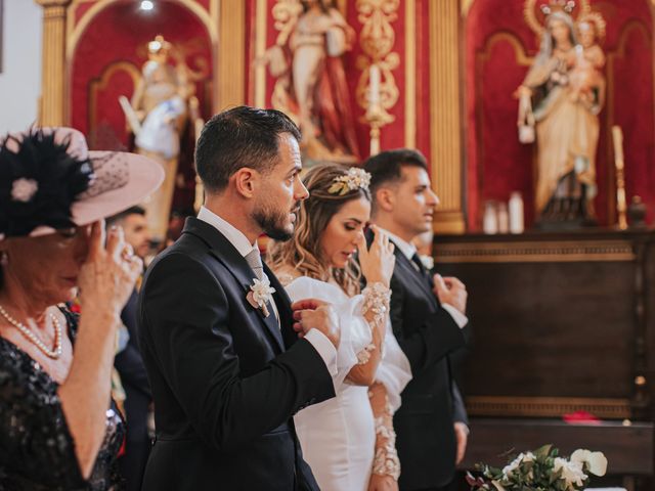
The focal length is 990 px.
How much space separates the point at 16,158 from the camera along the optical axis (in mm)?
1653

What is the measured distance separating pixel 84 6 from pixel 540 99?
3.77 metres

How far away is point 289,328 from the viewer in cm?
229

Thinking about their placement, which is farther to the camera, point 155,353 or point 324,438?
point 324,438

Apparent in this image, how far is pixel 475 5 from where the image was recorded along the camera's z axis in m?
7.61

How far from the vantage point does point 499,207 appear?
736cm

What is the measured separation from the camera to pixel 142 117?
792 cm

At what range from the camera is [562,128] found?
707cm

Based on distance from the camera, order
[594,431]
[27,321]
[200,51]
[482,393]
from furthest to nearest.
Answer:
[200,51] > [482,393] > [594,431] > [27,321]

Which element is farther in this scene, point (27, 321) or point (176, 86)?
point (176, 86)

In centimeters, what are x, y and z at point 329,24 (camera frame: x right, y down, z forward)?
(1, -164, 732)

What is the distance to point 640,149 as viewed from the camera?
7.31m

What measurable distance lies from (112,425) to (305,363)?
16.3 inches

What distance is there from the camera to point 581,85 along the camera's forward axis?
23.1 feet

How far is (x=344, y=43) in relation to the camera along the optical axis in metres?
7.41

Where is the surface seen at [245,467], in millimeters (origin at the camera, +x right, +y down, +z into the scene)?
(-166, 449, 1996)

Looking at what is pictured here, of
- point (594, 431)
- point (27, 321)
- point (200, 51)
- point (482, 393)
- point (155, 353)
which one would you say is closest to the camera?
point (27, 321)

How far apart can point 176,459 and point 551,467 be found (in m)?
1.09

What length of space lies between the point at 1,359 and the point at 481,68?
659 cm

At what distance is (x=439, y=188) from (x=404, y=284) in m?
3.89

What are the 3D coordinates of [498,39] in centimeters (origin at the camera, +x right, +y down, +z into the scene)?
(135, -162, 777)

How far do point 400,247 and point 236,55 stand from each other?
4.63 metres

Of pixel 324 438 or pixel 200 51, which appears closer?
pixel 324 438
